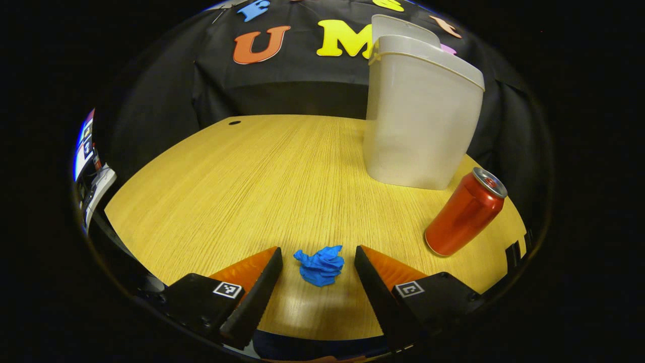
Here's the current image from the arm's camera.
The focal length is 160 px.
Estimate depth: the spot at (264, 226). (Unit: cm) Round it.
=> Roughly 18 cm.
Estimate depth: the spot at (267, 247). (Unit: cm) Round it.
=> Roughly 16 cm.
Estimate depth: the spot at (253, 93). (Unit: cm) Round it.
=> Roughly 56 cm.
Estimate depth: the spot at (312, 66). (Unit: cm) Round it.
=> Roughly 48 cm.
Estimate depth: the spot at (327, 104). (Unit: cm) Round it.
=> Roughly 58 cm.
